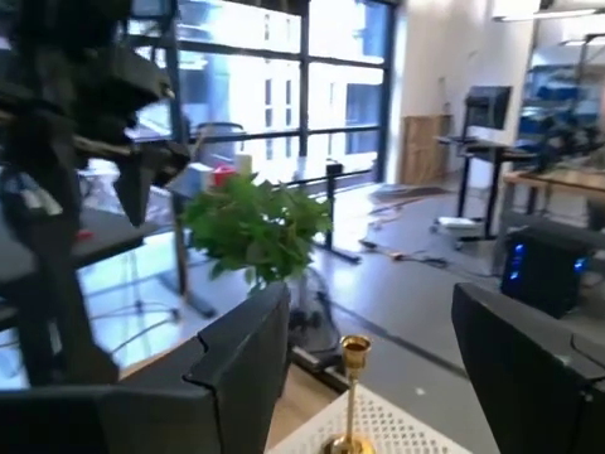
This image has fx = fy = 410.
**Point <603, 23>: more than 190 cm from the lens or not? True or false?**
True

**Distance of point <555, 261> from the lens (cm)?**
257.9

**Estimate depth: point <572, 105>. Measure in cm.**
363.9

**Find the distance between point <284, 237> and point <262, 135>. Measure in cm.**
407.2

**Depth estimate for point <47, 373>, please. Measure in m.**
1.076

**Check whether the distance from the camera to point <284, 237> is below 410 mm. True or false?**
False

